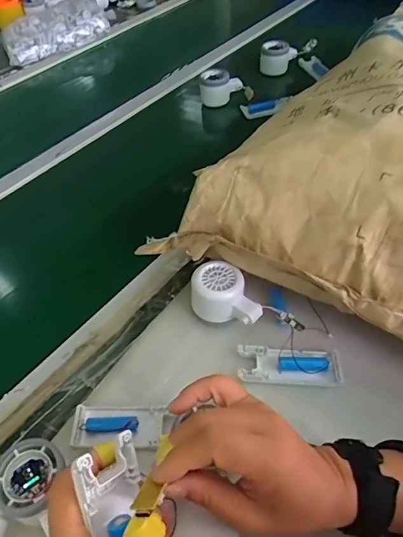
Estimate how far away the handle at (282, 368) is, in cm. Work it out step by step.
Opposite edges: (237, 369), (342, 376)
Physical size ≈ 10.7 cm
Size in the image = √((342 − 237)² + (376 − 369)²) = 105 px
Focal length ≈ 430 px
Distance from the camera = focal length × physical size ÷ size in the image = 430 × 10.7 ÷ 105 = 43.8 cm
